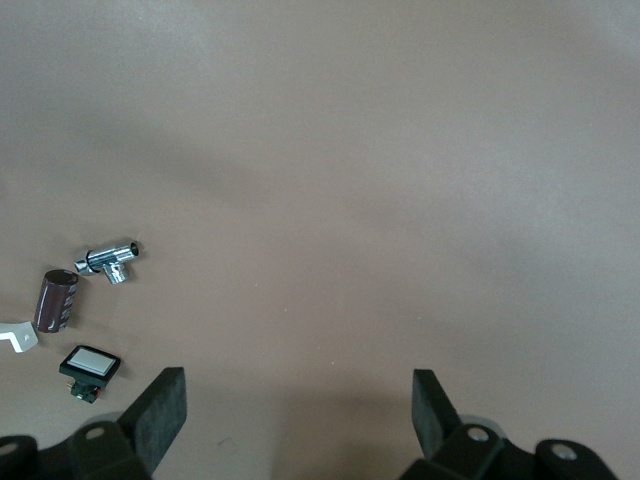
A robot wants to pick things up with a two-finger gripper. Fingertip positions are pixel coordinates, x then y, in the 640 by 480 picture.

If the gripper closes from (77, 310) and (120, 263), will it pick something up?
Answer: No

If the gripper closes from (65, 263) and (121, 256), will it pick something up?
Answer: No

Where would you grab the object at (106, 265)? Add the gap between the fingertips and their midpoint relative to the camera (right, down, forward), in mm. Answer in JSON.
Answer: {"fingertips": [[103, 235], [124, 289]], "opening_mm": 60, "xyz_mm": [-216, 19, 398]}

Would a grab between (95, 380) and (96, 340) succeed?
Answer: Yes

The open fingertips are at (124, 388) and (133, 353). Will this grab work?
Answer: No

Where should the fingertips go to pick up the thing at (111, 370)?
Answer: [[69, 337], [117, 385]]

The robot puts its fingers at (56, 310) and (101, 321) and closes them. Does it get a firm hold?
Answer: No

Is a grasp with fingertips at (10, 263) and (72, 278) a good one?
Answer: No

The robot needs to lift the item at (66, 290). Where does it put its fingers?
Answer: [[38, 290], [84, 306]]

